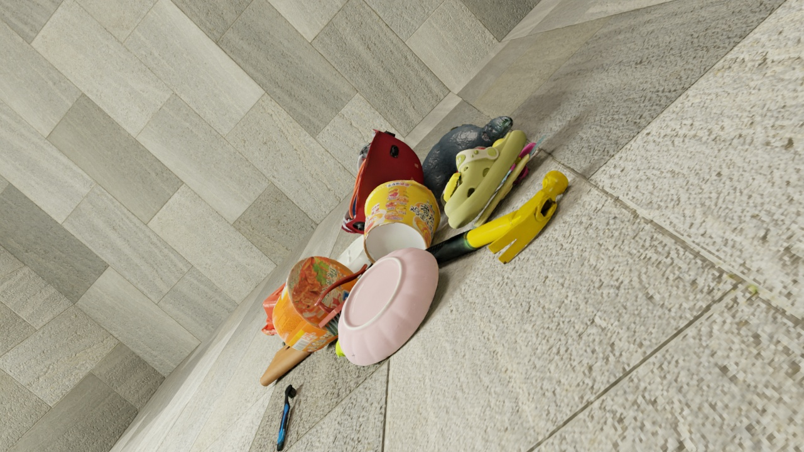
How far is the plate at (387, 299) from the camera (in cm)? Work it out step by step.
Opposite edges: (425, 250), (348, 360)
True span ≈ 19.2 cm
Span in pixels = √((425 − 348)² + (360 − 250)²) = 134 px
Focal length ≈ 580 px
Depth = focal length × true span / span in pixels = 580 × 19.2 / 134 = 83.1 cm
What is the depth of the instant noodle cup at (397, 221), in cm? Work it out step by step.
Opposite edges: (425, 186), (372, 262)
True span ≈ 16.0 cm
Span in pixels = √((425 − 372)² + (262 − 186)²) = 93 px
Depth = focal length × true span / span in pixels = 580 × 16.0 / 93 = 99.8 cm
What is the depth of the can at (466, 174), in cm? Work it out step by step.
Opposite edges: (477, 146), (454, 208)
True span ≈ 11.7 cm
Span in pixels = √((477 − 454)² + (208 − 146)²) = 66 px
Depth = focal length × true span / span in pixels = 580 × 11.7 / 66 = 102.8 cm
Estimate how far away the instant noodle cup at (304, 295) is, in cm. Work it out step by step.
Opposite edges: (328, 257), (296, 349)
True span ≈ 17.3 cm
Span in pixels = √((328 − 296)² + (349 − 257)²) = 97 px
Depth = focal length × true span / span in pixels = 580 × 17.3 / 97 = 103.4 cm
